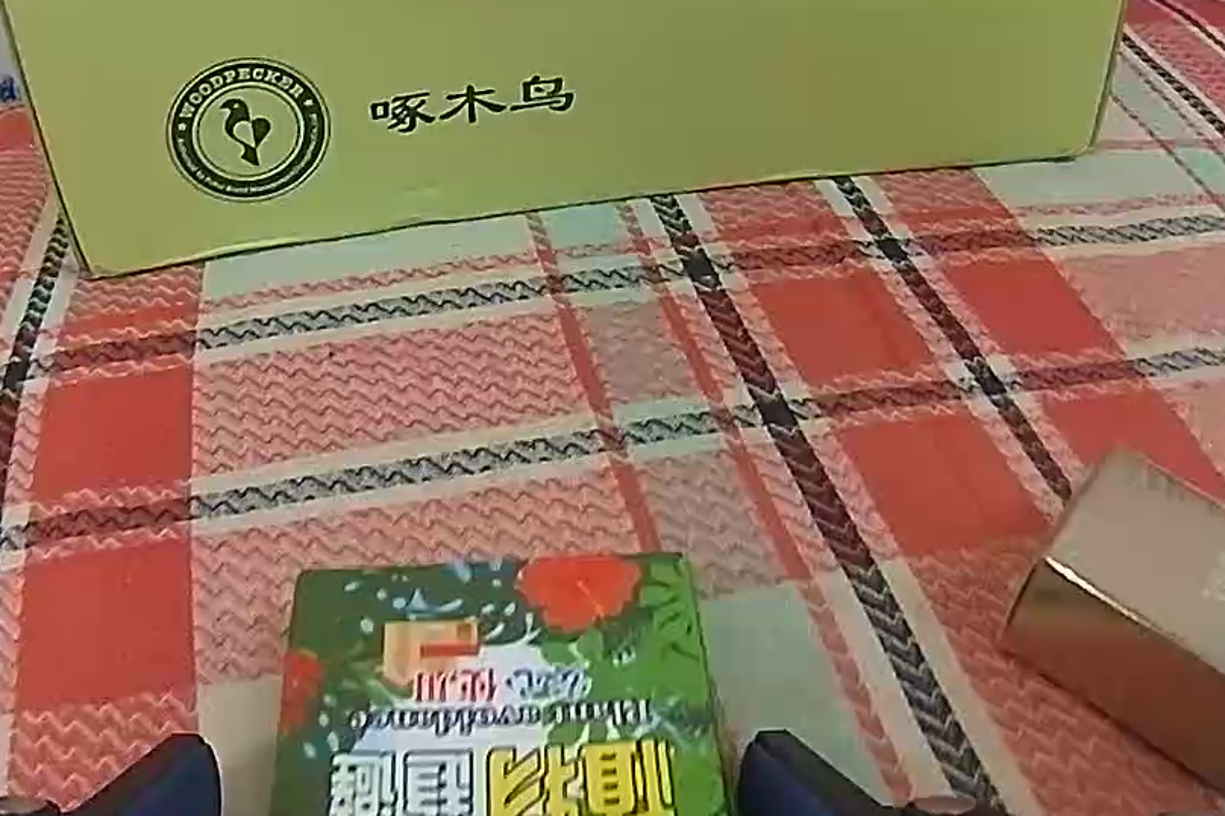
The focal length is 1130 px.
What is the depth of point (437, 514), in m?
0.20
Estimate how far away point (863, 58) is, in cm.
24.7
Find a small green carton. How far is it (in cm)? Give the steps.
Position in the image: (496, 762)
Edges: (275, 782), (722, 762)
Apparent span = √((722 − 275)² + (782 − 762)²) = 447 px
Physical span ≈ 5.6 cm
Depth = focal length × physical span ÷ apparent span = 1130 × 5.6 ÷ 447 = 14.2 cm
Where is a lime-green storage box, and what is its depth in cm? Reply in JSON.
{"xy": [285, 62], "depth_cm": 22.8}
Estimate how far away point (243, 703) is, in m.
0.17
